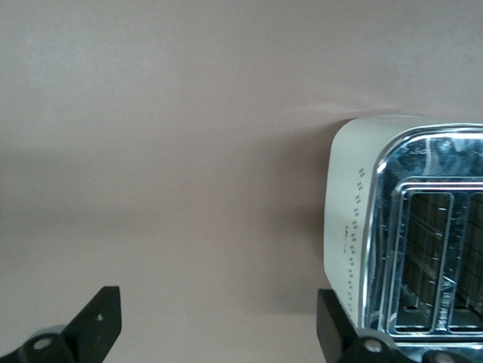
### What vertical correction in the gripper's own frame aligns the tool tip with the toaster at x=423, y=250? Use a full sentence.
The up/down offset of the toaster at x=423, y=250 from the tool axis, in the gripper's frame, is 3.5 cm down.

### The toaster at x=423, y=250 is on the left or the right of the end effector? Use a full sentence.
To grasp the toaster at x=423, y=250, the jaws have to slide right.

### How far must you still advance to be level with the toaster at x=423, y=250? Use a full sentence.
Depth-wise, along the approach, the toaster at x=423, y=250 lies in front of the fingers by 16.2 cm.

